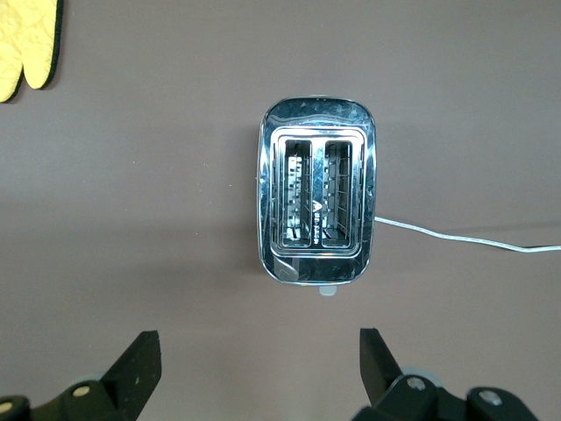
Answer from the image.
[request] How far does the point at [460, 70] sit from the point at [450, 233] (cm)? Just the number.
[reply] 29.6
[request] What's the distance from my viewpoint to the point at [332, 386] (cm)? Just the number.
[reply] 67.2
[request] Work out how far the point at [450, 233] is from the camera's viewpoint. In cm, please. Just the number.
[reply] 63.5
[request] I'm wondering how far the point at [332, 386] is from the point at [341, 35]. In cm, please. Just the number.
[reply] 66.4
[request] Estimate the real-world distance between the point at [93, 303] and the point at [320, 53]. In cm, please. Just the number.
[reply] 63.5
[request] In this photo, does the point at [93, 303] lie less than 99 centimetres from the point the shot was taken from? Return a boolean.
[reply] true
[request] What distance separates the point at [309, 320] from the camera (cm)? Just the number.
[reply] 65.7
